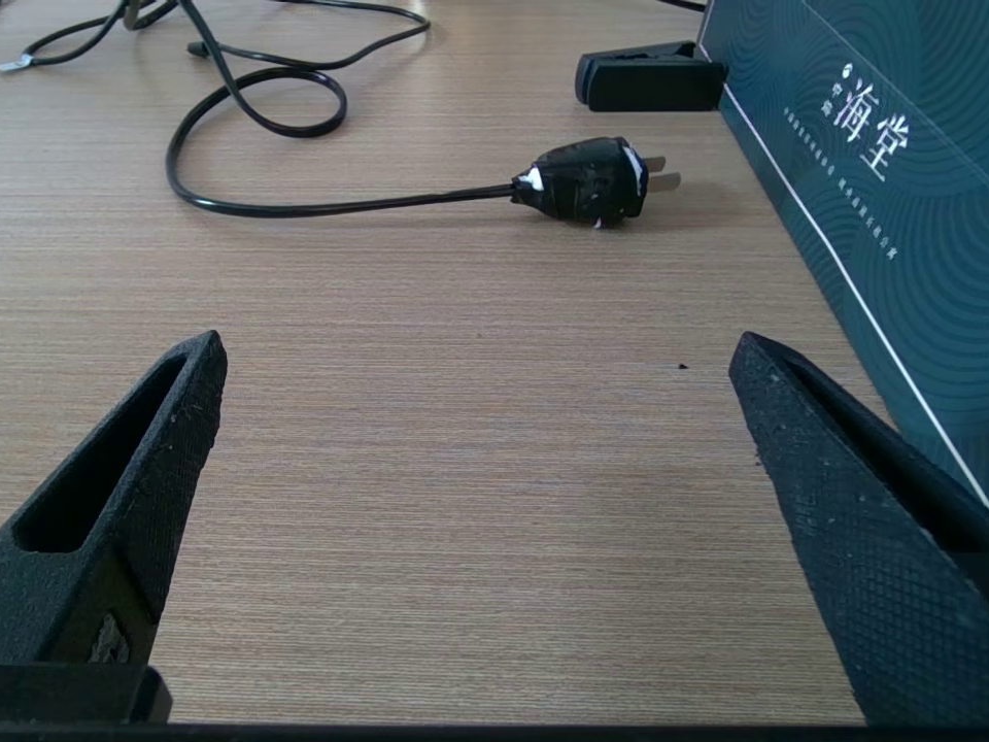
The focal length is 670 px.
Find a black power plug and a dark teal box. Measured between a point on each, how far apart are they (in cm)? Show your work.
Black power plug: at (586, 181), depth ≈ 22.0 cm
Dark teal box: at (902, 101), depth ≈ 17.4 cm
Difference in the image plane ≈ 7.4 cm
Depth difference = 22.0 - 17.4 = 4.6 cm
Straight-line distance = sqrt(difference in the image plane^2 + depth difference^2) = sqrt(7.4^2 + 4.6^2) = 8.7 cm
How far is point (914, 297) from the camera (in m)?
0.164
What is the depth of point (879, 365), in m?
0.175
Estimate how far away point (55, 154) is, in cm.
28.1
